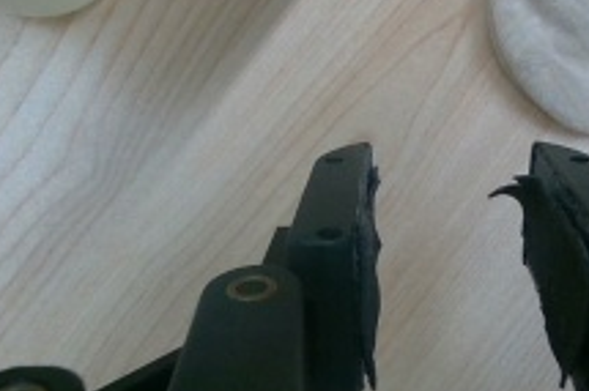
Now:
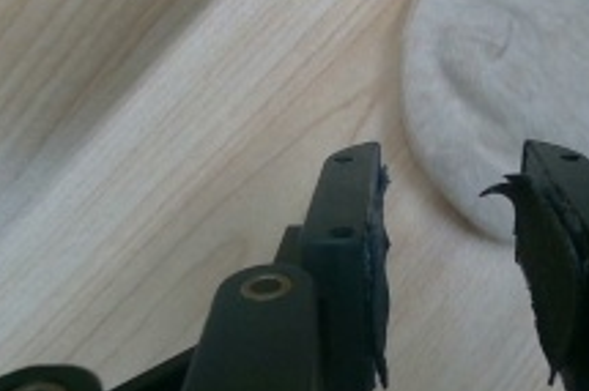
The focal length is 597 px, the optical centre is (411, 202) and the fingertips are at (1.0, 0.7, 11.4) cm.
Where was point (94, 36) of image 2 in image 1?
out of view
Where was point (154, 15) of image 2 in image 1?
out of view
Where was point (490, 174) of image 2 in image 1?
[566, 77]
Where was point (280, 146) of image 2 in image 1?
[393, 61]
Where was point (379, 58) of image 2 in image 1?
out of view
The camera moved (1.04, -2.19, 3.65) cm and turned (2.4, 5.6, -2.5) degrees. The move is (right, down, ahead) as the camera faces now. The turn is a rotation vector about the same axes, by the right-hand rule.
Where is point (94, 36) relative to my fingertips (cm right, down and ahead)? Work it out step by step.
In image 1: out of view, so can't triangulate
Depth by eye ≈ 13.6 cm
Right of the camera = (x - centre x) × depth / focal length = (94 - 411) × 13.6 / 597 = -7.2 cm
Down from the camera = (y - centre y) × depth / focal length = (36 - 202) × 13.6 / 597 = -3.8 cm
Offset = (right, down, depth) - fingertips = (-7.2, -3.8, 13.6) - (1.0, 0.7, 11.4) = (-8.2, -4.5, 2.2) cm
Between the fingers? no
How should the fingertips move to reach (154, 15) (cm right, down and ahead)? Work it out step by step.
In image 1: out of view, so can't triangulate
Depth by eye ≈ 13.9 cm
Right of the camera = (x - centre x) × depth / focal length = (154 - 411) × 13.9 / 597 = -6.0 cm
Down from the camera = (y - centre y) × depth / focal length = (15 - 202) × 13.9 / 597 = -4.4 cm
Offset = (right, down, depth) - fingertips = (-6.0, -4.4, 13.9) - (1.0, 0.7, 11.4) = (-7.0, -5.1, 2.5) cm
Between the fingers? no
